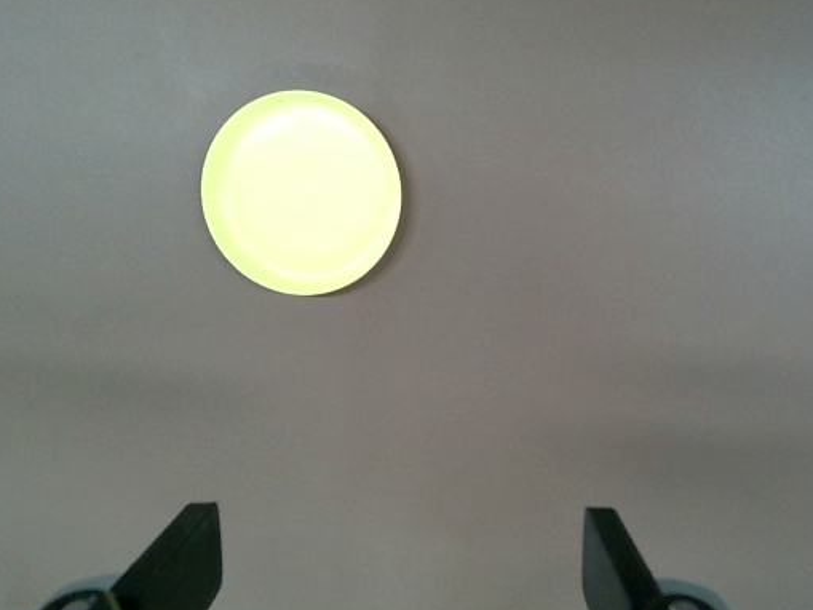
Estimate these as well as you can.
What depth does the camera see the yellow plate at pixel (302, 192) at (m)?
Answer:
Roughly 0.578 metres from the viewpoint.
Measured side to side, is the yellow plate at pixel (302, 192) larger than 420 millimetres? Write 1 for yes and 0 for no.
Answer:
0
